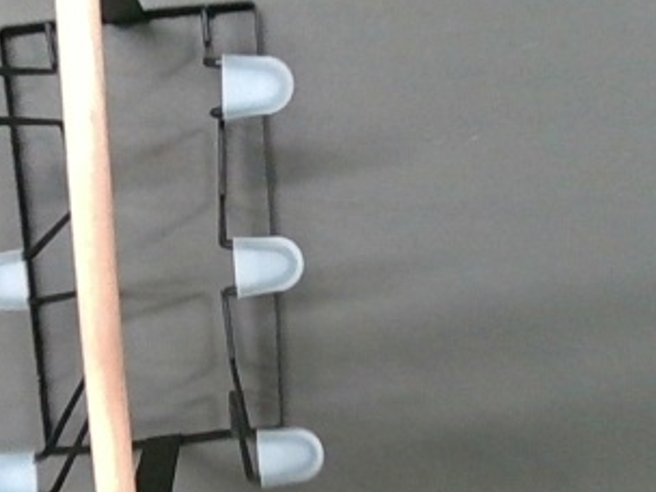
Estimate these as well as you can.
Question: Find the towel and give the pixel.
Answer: I can't tell, because I don't see any towel.

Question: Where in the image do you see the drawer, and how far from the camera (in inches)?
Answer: This photo doesn't show any drawer.

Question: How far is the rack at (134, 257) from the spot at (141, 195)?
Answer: 1.3 in.

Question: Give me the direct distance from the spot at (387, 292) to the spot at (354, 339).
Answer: 1.2 in.

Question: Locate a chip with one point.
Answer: I don't see any chip in this image.

